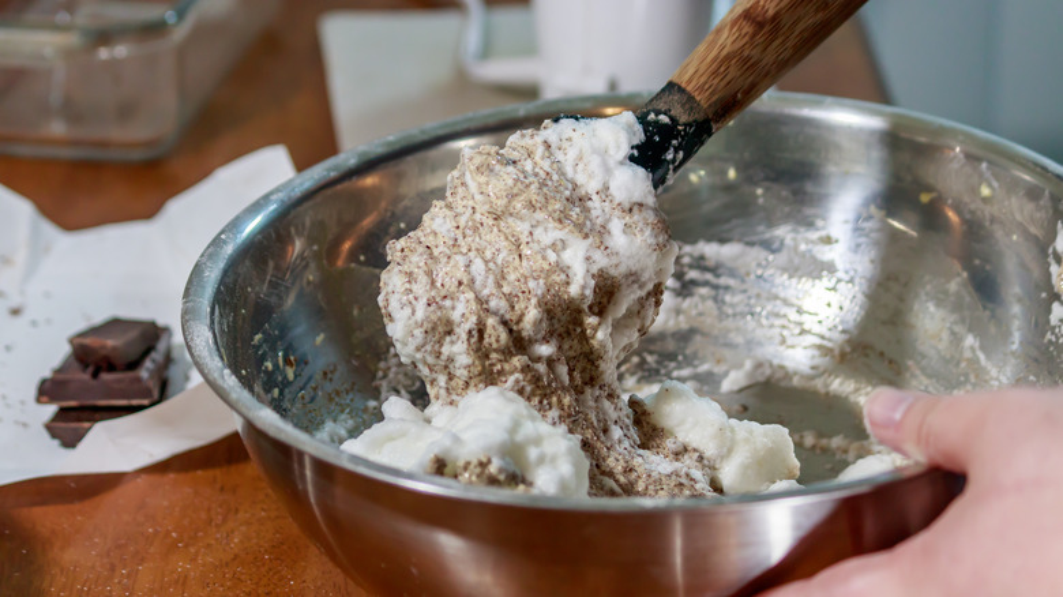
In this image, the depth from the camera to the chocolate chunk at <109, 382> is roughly 48cm.
